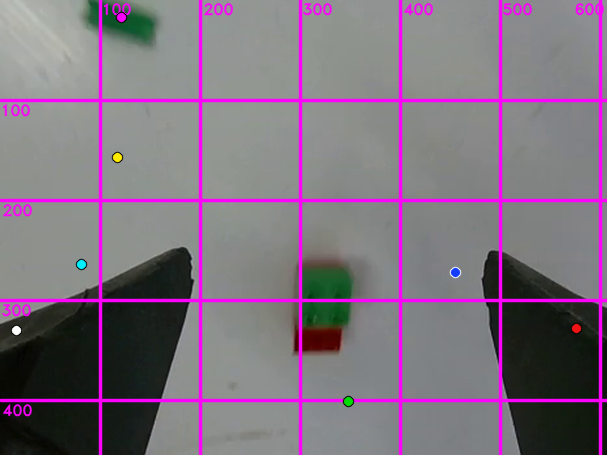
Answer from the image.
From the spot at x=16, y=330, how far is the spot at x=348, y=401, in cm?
31.8 cm
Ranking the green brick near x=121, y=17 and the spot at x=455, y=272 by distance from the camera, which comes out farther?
the spot at x=455, y=272
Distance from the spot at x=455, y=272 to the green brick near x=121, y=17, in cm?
25.6 cm
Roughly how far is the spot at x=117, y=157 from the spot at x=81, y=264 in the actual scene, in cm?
7.2 cm
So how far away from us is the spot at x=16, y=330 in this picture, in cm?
9.4 cm
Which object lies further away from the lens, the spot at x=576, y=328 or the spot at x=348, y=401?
the spot at x=348, y=401
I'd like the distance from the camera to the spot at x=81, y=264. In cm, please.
32.4 cm
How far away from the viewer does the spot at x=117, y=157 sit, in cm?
30.1 cm
